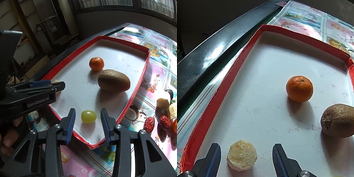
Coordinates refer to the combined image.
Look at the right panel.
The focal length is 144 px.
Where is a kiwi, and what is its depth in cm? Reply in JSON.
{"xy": [341, 120], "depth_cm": 12.9}
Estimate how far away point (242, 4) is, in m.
1.121
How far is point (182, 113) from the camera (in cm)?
17.2
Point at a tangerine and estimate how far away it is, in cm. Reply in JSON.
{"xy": [299, 89], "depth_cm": 16.4}
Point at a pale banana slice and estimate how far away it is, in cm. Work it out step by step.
Pixel: (241, 155)
Edges: (237, 171), (247, 141)
Size in pixels = sqrt((247 - 237)^2 + (171 - 141)^2) = 32 px
Physical size: about 2.8 cm
Distance = focal length * physical size / size in pixels = 144 * 2.8 / 32 = 12.6 cm
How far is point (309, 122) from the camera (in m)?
0.170
